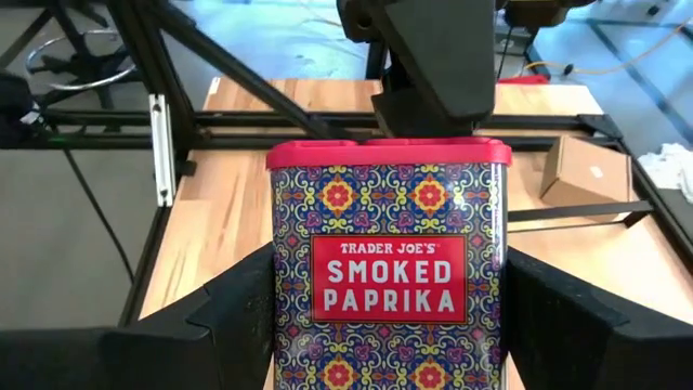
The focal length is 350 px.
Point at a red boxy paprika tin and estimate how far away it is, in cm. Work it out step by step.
Pixel: (388, 205)
Opposite edges: (275, 263), (502, 263)
Size in the image = 502 - 275 = 227 px
Physical size ~ 5.5 cm
Depth = focal length * physical size / size in the image = 350 * 5.5 / 227 = 8.5 cm
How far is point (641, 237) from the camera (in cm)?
50.9
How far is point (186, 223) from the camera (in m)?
0.469
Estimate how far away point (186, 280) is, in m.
0.424
